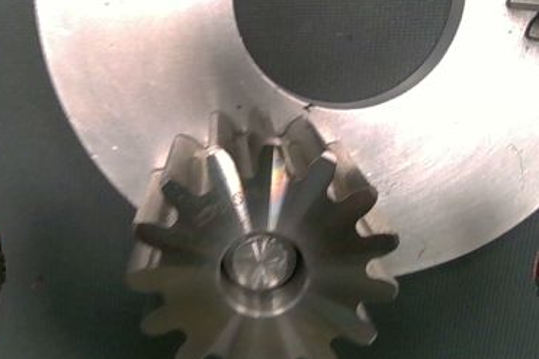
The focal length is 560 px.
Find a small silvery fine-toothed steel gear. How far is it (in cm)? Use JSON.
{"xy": [259, 252], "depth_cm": 10.6}
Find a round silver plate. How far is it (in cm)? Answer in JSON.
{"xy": [465, 150], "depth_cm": 13.2}
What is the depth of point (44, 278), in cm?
14.6
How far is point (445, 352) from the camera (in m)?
0.15
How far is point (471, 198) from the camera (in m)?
0.14
